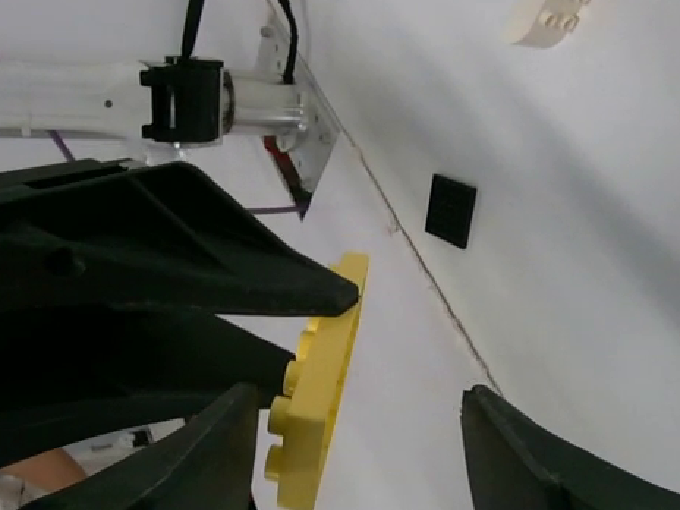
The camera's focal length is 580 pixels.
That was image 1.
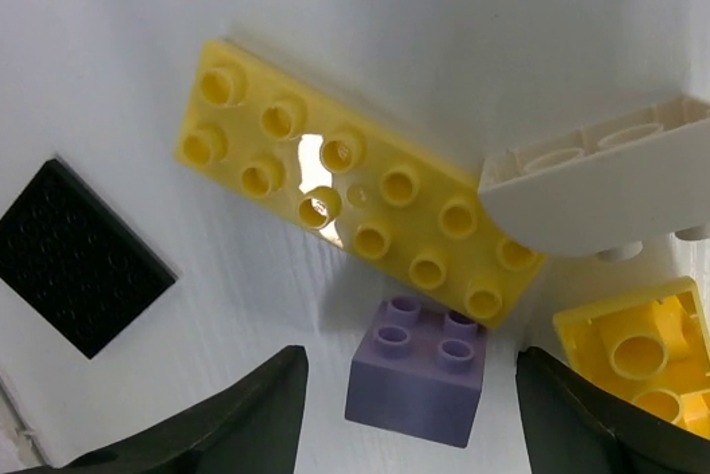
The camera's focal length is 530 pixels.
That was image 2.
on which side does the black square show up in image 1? right
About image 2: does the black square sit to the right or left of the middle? left
